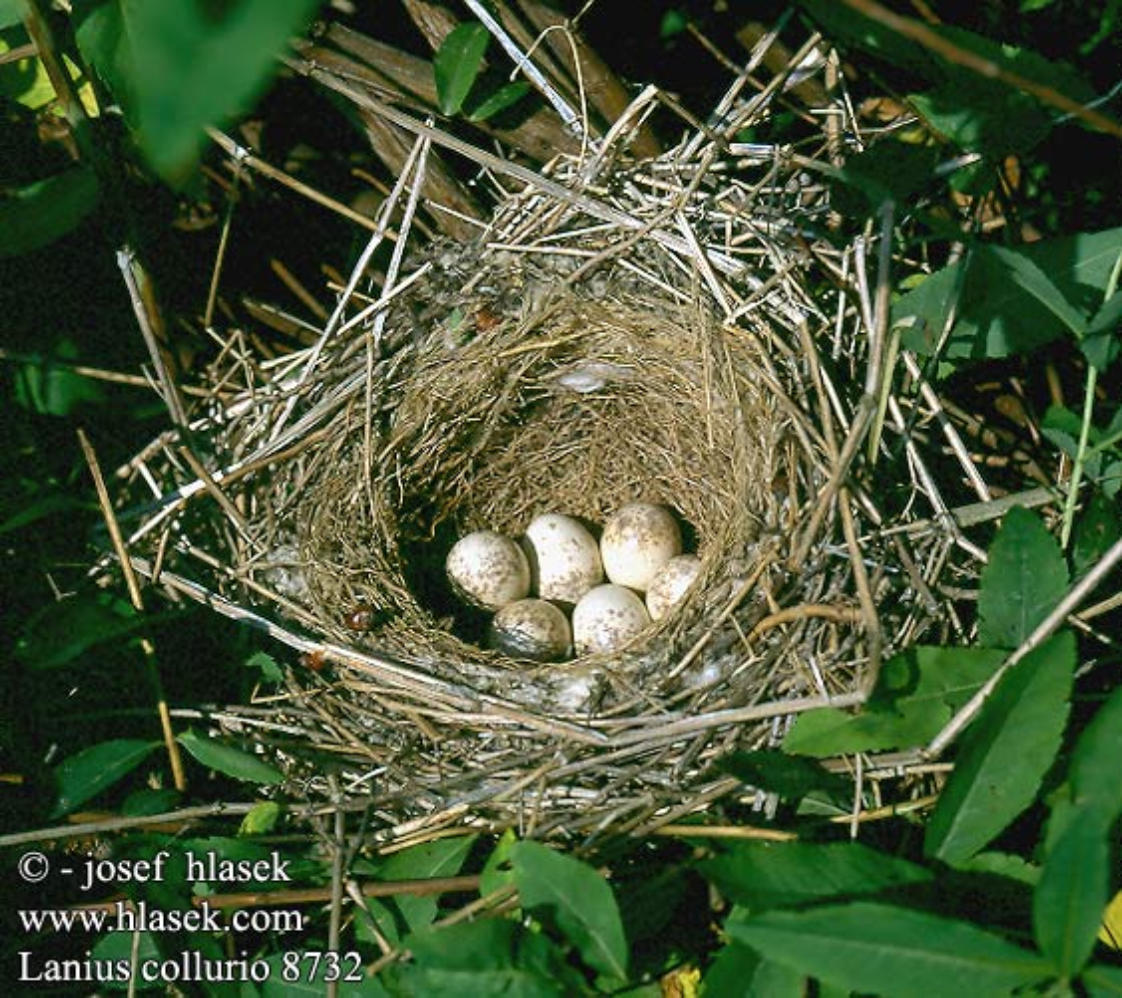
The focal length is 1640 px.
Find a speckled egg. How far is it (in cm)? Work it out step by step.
Location: (489, 570)
Endpoints: (451, 550), (529, 590)
Size in pixels = sqrt((529 - 451)**2 + (590 - 550)**2) = 88 px
Real size ~ 2.2 cm
Depth = focal length * real size / size in pixels = 1640 * 2.2 / 88 = 41.0 cm
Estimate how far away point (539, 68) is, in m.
0.35
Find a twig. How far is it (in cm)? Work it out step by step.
Location: (138, 606)
Endpoints: (82, 431), (186, 785)
Size in pixels = sqrt((186 - 82)**2 + (785 - 431)**2) = 369 px
Real size ~ 7.6 cm
Depth = focal length * real size / size in pixels = 1640 * 7.6 / 369 = 33.8 cm
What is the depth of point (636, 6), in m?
0.37
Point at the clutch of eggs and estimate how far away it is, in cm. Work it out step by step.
Location: (574, 580)
Endpoints: (461, 596), (700, 562)
Size in pixels = sqrt((700 - 461)**2 + (596 - 562)**2) = 241 px
Real size ~ 6.1 cm
Depth = focal length * real size / size in pixels = 1640 * 6.1 / 241 = 41.5 cm
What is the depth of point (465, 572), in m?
0.41
